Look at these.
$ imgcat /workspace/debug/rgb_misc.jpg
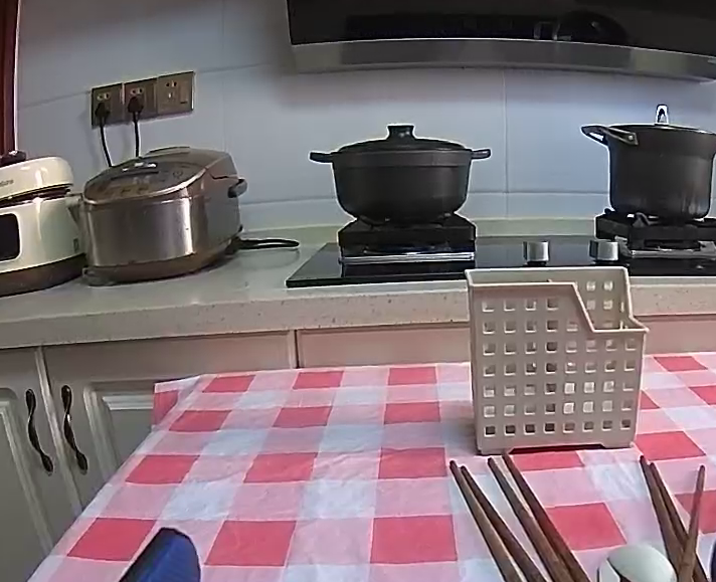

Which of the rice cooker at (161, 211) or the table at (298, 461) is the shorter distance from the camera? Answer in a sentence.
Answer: The table is closer.
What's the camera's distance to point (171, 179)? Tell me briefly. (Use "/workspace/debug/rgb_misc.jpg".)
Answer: Roughly 979 mm from the viewpoint.
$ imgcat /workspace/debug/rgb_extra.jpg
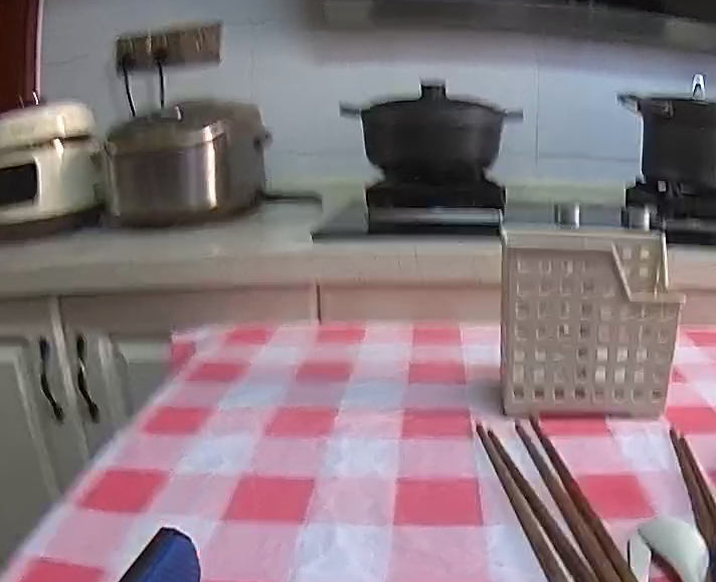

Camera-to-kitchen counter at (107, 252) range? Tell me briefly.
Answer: Estimated at 844 mm.
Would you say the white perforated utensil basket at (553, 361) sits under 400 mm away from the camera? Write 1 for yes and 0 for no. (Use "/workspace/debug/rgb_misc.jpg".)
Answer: 0
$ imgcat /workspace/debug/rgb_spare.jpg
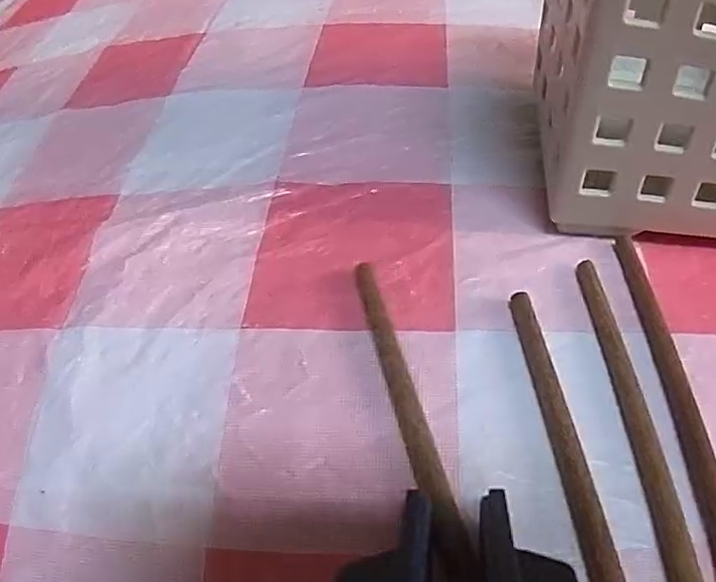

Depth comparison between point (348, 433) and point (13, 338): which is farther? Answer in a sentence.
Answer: The farther one is point (13, 338).
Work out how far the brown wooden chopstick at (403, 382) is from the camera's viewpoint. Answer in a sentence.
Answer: I'd estimate 149 mm.
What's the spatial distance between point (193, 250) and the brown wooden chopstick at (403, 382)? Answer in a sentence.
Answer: They're about 77 mm apart.
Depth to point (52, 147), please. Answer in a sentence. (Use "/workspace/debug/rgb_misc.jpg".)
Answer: The depth is 1351 mm.
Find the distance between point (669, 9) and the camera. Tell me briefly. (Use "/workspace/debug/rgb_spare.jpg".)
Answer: About 114 mm from the camera.
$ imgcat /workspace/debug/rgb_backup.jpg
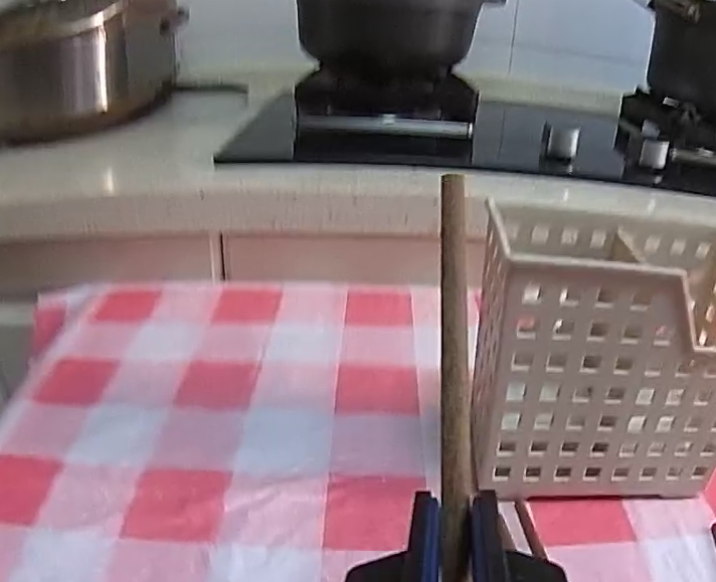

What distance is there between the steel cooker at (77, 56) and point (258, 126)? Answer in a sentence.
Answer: My estimate is 255 mm.
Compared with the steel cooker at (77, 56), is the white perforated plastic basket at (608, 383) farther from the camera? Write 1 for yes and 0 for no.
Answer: 0
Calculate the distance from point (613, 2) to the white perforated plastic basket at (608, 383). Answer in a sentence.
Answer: They're about 936 mm apart.
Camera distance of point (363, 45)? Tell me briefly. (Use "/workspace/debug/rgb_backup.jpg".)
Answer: 683 mm, roughly.
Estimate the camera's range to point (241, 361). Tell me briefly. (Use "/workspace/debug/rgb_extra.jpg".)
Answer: About 659 mm from the camera.
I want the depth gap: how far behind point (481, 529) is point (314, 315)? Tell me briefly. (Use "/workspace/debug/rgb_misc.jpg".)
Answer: About 367 mm.
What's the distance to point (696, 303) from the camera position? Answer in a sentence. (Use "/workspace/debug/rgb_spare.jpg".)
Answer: It's roughly 158 mm from the lens.
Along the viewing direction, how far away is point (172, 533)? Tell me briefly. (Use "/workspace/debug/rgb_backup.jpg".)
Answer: 302 mm from the camera.
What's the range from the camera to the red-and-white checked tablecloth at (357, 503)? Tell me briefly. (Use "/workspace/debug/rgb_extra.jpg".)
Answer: Estimated at 387 mm.
